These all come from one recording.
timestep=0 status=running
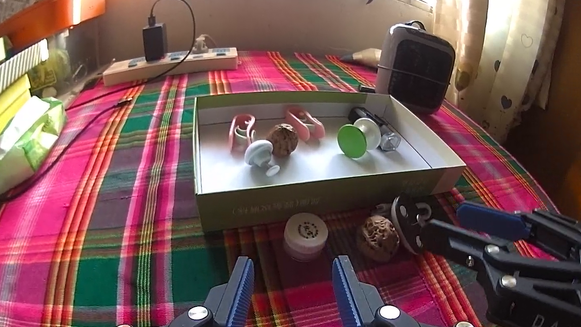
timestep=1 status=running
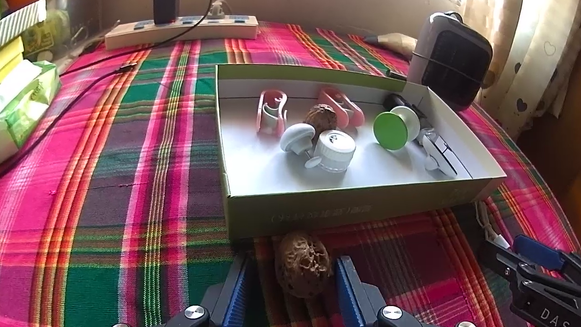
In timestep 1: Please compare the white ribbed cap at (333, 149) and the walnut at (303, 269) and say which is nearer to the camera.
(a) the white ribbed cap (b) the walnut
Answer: b
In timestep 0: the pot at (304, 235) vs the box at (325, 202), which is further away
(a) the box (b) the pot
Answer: a
